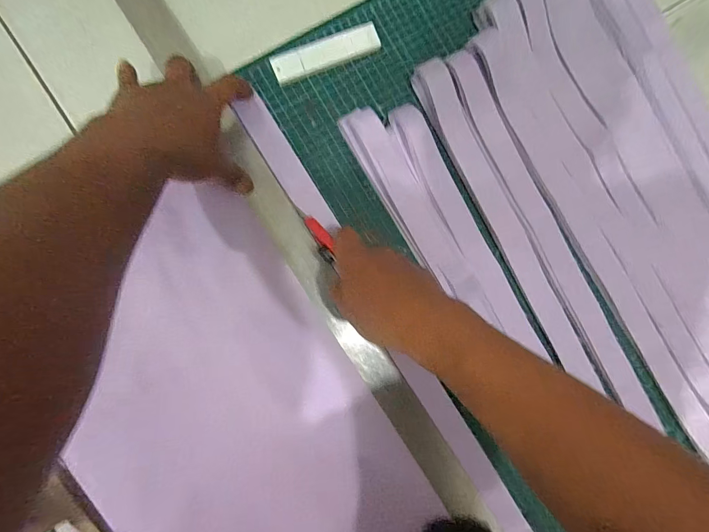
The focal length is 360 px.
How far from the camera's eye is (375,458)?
1.265ft

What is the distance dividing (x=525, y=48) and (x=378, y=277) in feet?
1.022

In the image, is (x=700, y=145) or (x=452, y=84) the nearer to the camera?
(x=452, y=84)

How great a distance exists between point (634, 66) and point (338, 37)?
1.121ft

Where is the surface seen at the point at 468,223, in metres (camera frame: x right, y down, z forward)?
(0.125, -0.047, 0.391)

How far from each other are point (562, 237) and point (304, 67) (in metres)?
0.340

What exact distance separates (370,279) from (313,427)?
0.629ft

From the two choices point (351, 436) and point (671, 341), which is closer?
point (351, 436)

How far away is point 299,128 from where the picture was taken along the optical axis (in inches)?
14.99

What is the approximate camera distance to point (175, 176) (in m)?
0.293

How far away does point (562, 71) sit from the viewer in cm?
40.0

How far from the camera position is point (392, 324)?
0.279 m

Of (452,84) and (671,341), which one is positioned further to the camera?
(671,341)

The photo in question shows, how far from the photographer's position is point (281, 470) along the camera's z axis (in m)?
0.385

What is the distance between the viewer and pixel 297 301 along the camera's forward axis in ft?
1.219

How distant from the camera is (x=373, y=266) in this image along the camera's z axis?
306 millimetres

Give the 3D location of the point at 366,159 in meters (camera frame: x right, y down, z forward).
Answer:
(0.013, -0.112, 0.376)

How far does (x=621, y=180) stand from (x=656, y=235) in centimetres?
7.9

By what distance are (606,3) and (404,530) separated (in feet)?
2.071

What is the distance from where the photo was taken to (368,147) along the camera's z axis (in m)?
0.367

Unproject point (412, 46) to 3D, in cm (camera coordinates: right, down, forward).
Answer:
(6.3, -24.2, 39.4)
